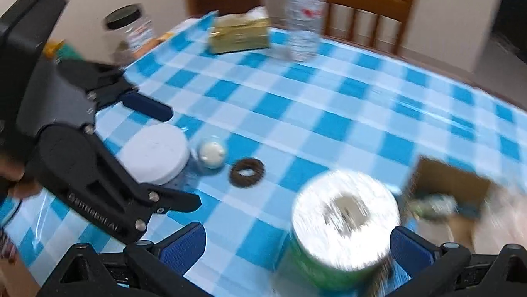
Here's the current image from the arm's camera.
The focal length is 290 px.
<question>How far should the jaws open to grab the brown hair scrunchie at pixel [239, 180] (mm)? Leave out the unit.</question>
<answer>48</answer>
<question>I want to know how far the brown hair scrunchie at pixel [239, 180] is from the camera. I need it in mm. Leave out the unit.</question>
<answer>379</answer>
